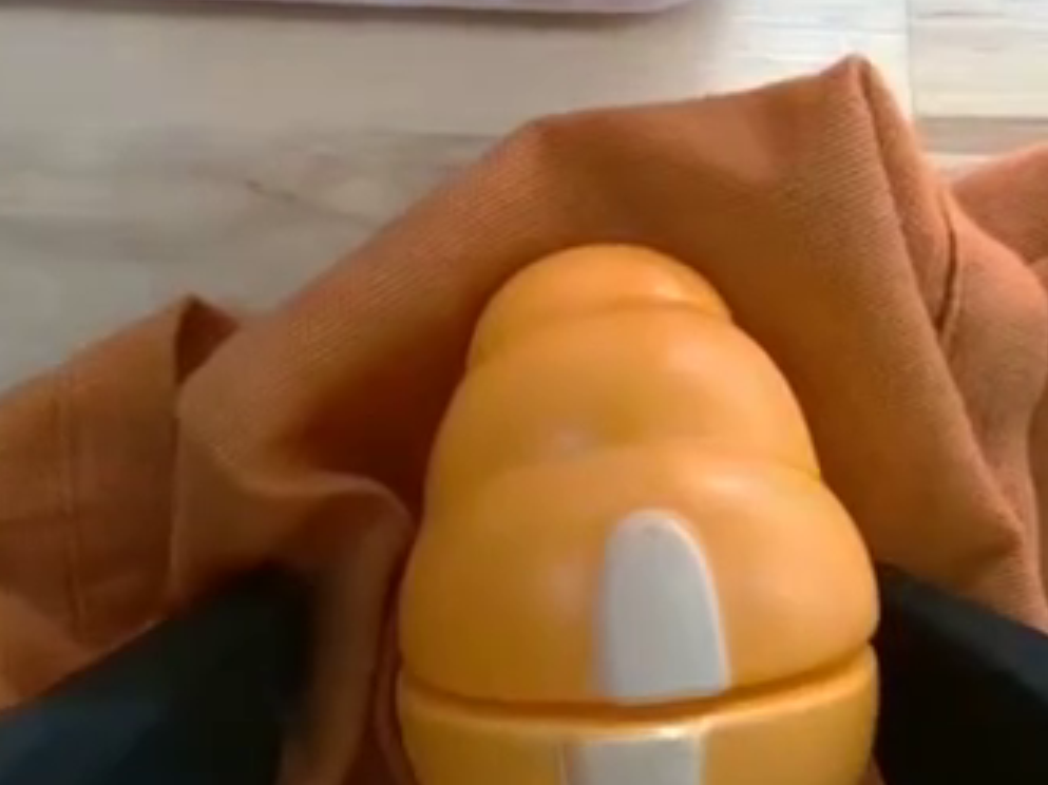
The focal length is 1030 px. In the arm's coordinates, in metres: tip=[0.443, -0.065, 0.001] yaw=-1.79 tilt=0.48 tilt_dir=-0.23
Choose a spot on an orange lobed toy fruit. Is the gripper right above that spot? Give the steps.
Orange lobed toy fruit: pixel (631, 606)
Going straight down, the gripper lands at: (587, 605)
Offset right in the picture ≈ 0.000 m
Offset up in the picture ≈ 0.002 m
Picture right, in the arm's axes = (cos(yaw), sin(yaw)) = (cos(-1.79), sin(-1.79)) = (-0.217, -0.976)
Picture up, in the arm's axes = (-sin(yaw), cos(yaw)) = (0.976, -0.217)
Move = offset right · picture right + offset up · picture up = 0.000 · (-0.217, -0.976) + 0.002 · (0.976, -0.217) = (0.002, 0.000) m
Target = tip + move = (0.443, -0.065) + (0.002, 0.000) = (0.445, -0.065) m
Distance to move = √(0.002² + 0.000²) = 0.002 m
Lined up (within 0.02 m)? 0.002 < 0.02, so yes
